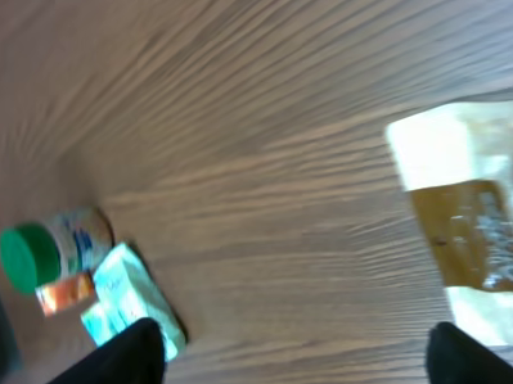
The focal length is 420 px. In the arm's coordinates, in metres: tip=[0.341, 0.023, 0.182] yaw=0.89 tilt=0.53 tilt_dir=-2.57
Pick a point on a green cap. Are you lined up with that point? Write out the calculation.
Green cap: at (28, 253)
Where the gripper would land: (445, 179)
Offset right in the image: about -0.347 m
Offset up in the image: about -0.101 m
Image right, in the arm's axes = (cos(yaw), sin(yaw)) = (cos(0.89), sin(0.89)) = (0.629, 0.777)
Image up, in the arm's axes = (-sin(yaw), cos(yaw)) = (-0.777, 0.629)
Move = offset right * image right + offset up * image up = -0.347 * (0.629, 0.777) + (-0.101) * (-0.777, 0.629) = (-0.140, -0.333) m
New position = tip + move = (0.341, 0.023) + (-0.140, -0.333) = (0.201, -0.310) m
Distance to move = sqrt((-0.140)^2 + (-0.333)^2) = 0.361 m
Lined up (within 0.02 m)? 0.361 >= 0.02, so no
